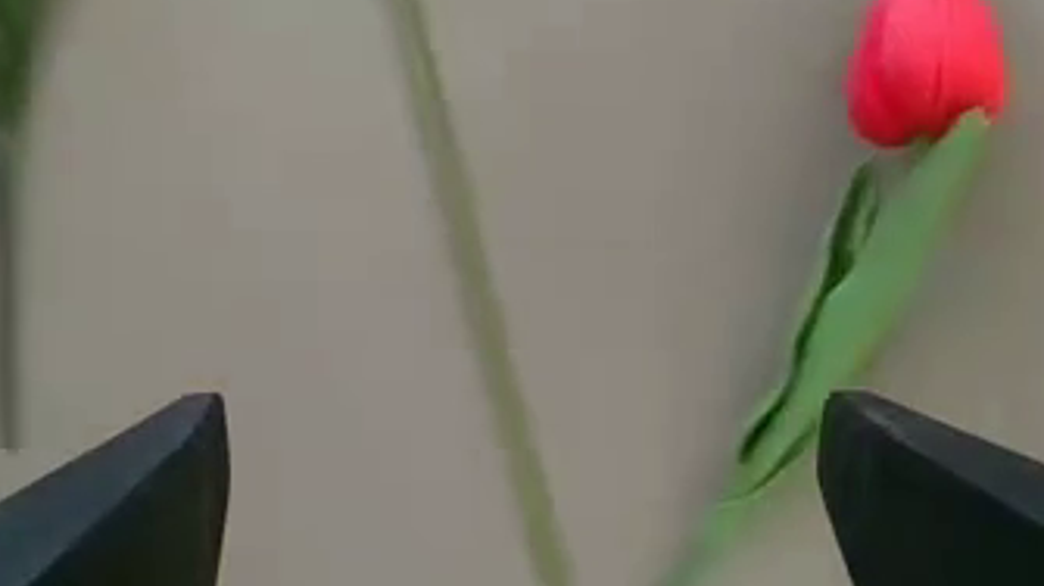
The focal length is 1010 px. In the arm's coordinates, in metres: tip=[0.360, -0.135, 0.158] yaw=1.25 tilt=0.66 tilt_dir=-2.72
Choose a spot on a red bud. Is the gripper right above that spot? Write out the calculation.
Red bud: pixel (924, 45)
Spot straight below the gripper: (784, 399)
Error right in the picture ≈ 0.035 m
Error up in the picture ≈ 0.076 m
Picture right, in the arm's axes = (cos(yaw), sin(yaw)) = (cos(1.25), sin(1.25)) = (0.315, 0.949)
Picture up, in the arm's axes = (-sin(yaw), cos(yaw)) = (-0.949, 0.315)
Move = error right × picture right + error up × picture up = 0.035 × (0.315, 0.949) + 0.076 × (-0.949, 0.315) = (-0.061, 0.057) m
Goal = tip + move = (0.360, -0.135) + (-0.061, 0.057) = (0.299, -0.078) m
Distance to move = √((-0.061)² + 0.057²) = 0.083 m
Lined up (within 0.02 m)? 0.083 ≥ 0.02, so no
